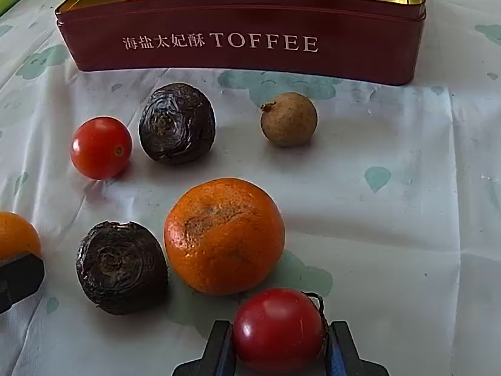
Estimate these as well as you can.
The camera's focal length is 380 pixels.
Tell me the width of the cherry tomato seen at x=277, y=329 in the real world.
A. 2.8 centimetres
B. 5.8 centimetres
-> A
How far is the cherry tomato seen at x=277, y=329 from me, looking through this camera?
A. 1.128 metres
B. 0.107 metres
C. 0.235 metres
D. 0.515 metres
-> B
